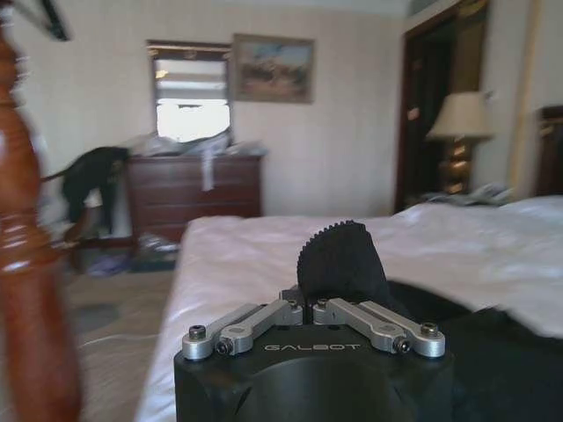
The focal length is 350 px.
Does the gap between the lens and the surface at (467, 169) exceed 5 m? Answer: Nope
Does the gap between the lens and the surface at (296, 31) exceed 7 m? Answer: Nope
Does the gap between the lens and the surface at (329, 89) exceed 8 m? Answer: Nope
